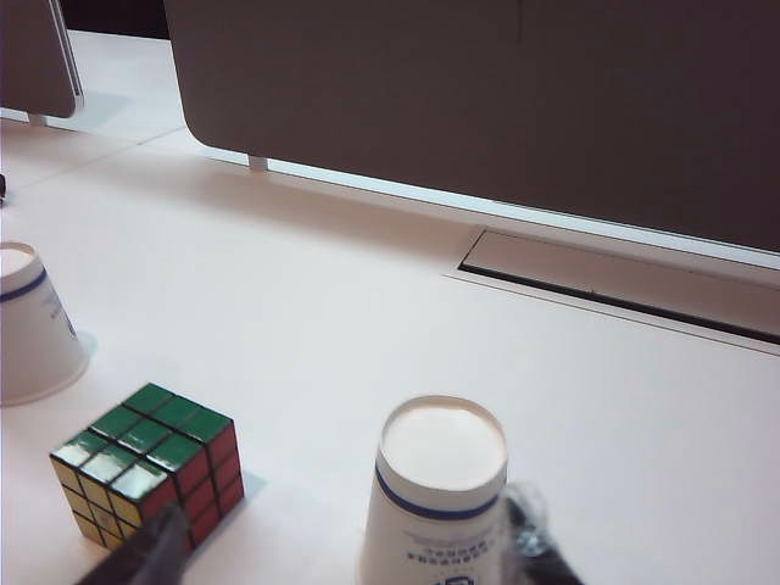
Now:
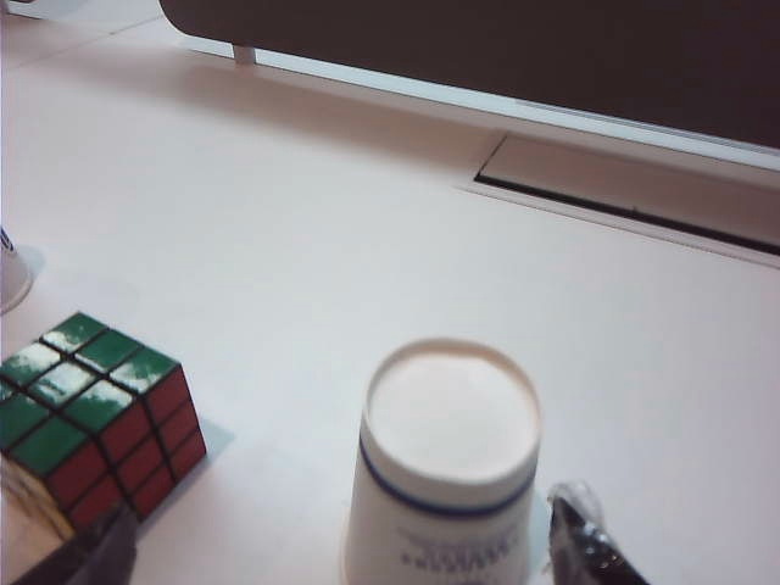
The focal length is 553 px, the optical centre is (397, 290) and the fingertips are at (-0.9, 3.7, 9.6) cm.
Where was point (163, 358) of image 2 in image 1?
[220, 416]
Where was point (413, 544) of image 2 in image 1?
[416, 542]
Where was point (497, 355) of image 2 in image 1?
[475, 406]
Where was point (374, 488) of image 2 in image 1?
[387, 502]
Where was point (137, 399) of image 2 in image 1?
[203, 446]
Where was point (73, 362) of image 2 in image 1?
[151, 420]
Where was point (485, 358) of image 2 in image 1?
[466, 409]
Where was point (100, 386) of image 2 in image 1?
[174, 438]
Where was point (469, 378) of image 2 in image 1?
[455, 423]
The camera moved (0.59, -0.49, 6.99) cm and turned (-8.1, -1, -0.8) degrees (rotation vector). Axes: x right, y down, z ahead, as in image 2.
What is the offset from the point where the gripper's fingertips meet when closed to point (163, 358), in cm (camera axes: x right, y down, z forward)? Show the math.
Match in image 1: (220, 416)
Lens distortion: small
Corrected for the turn = (220, 416) rotated by (8.1, 1, 0.8) degrees = (233, 333)
Shift in x = 233 - 163 = 70 px
Pixels from centre = 233 - 397 = -164 px
Depth = (focal length * move right - pixels from centre * move ahead) / shift = (553 * 0.59 - (-164) * 6.99) / 70 = (326.27 - (-1146.36)) / 70 = 1472.63 / 70 = 21.0 cm
Right of the camera = (x - centre x) * depth / focal length = (163 - 397) * 21.0 / 553 = -8.9 cm
Down from the camera = (y - centre y) * depth / focal length = (358 - 290) * 21.0 / 553 = 2.6 cm
From the fingertips = (right, down, depth) - fingertips = (-8.9, 2.6, 21.0) - (-0.9, 3.7, 9.6) = (-8.0, -1.1, 11.4) cm
If I closed now, would that point be between the fingertips? no
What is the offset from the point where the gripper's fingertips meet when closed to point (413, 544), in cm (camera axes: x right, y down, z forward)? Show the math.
Match in image 1: (416, 542)
Lens distortion: small
Corrected for the turn = (416, 542) rotated by (8.1, 1, 0.8) degrees = (422, 453)
Shift in y = 453 - 544 = -91 px
Pixels from centre = 453 - 290 = 163 px
Depth = (focal length * move down - pixels from centre * move ahead) / shift = (553 * (-0.49) - 163 * 6.99) / (-91) = (-270.97 - 1139.37) / (-91) = -1410.34 / (-91) = 15.5 cm
Right of the camera = (x - centre x) * depth / focal length = (413 - 397) * 15.5 / 553 = 0.4 cm
Down from the camera = (y - centre y) * depth / focal length = (544 - 290) * 15.5 / 553 = 7.1 cm
From the fingertips = (right, down, depth) - fingertips = (0.4, 7.1, 15.5) - (-0.9, 3.7, 9.6) = (1.3, 3.4, 5.9) cm
If I closed now, would that point be between the fingertips? no
